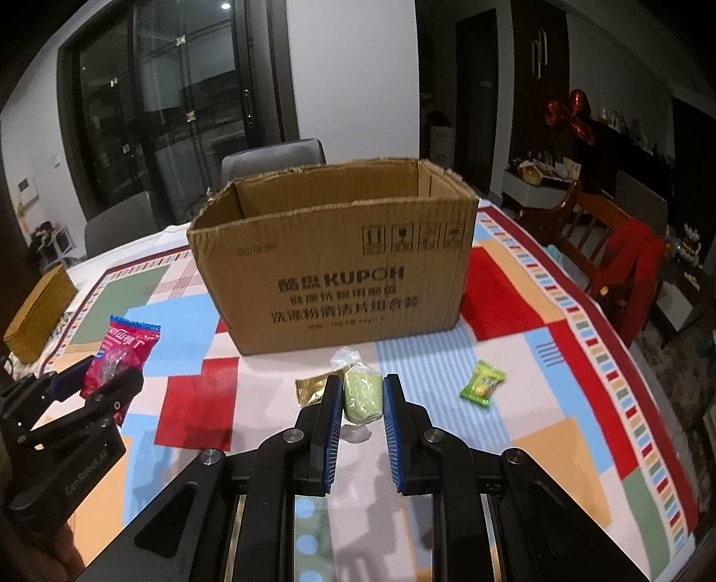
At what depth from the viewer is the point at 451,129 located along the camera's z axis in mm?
2796

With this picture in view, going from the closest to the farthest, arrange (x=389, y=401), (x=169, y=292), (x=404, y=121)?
(x=389, y=401), (x=169, y=292), (x=404, y=121)

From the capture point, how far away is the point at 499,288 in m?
0.342

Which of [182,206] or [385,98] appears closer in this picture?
[385,98]

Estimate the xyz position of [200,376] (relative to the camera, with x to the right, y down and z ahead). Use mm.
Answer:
(-178, 75, 262)

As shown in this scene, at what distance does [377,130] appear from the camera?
45.50 inches

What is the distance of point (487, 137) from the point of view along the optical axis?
88.27 inches

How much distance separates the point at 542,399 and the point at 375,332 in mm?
185

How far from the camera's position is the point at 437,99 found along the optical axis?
9.292 ft

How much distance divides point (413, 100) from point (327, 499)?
148.5 cm

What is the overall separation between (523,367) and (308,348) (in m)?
0.226

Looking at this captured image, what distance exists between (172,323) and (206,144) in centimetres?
136.5

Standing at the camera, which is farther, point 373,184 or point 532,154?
point 532,154

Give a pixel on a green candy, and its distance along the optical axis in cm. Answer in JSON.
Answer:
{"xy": [482, 385], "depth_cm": 22.7}

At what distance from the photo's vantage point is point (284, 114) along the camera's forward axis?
1.045m

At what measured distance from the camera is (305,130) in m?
1.109

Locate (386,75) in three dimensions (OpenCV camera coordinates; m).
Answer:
(0.117, -1.097, 0.956)

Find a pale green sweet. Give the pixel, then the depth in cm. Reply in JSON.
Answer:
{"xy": [363, 396], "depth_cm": 11.1}

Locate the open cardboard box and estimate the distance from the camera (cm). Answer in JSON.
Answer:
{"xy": [331, 268], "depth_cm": 21.4}

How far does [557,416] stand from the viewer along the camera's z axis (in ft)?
0.666
